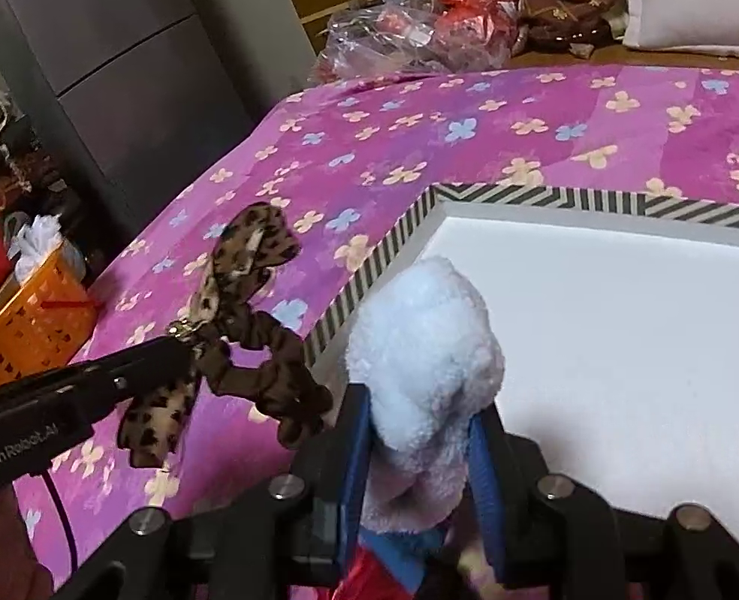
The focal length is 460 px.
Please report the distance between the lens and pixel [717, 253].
About 25.3 cm.
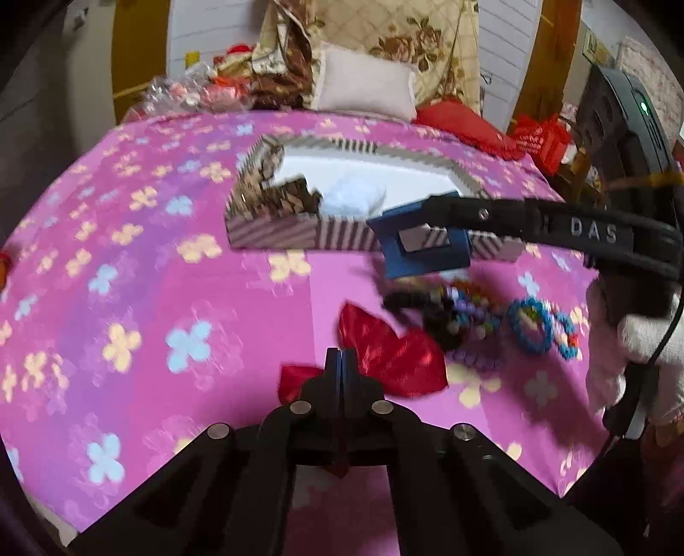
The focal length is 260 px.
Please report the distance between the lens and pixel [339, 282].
About 21.9 cm.
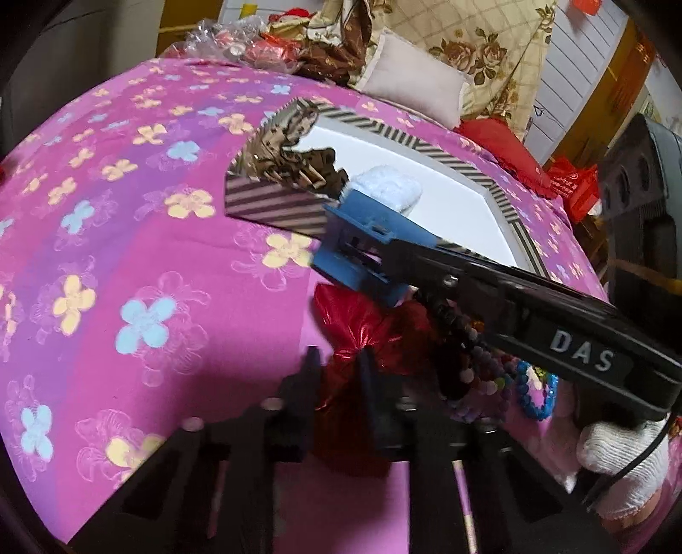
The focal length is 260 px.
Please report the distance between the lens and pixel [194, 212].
About 17.0 cm.
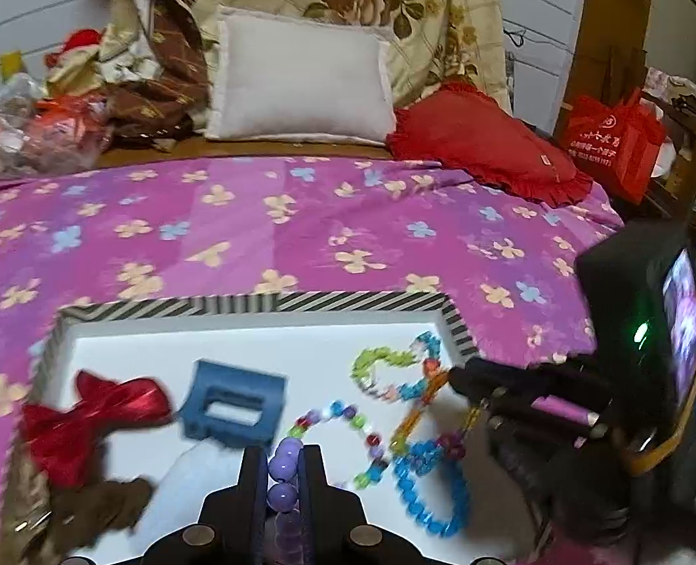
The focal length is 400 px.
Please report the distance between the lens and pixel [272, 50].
About 79.8 cm.
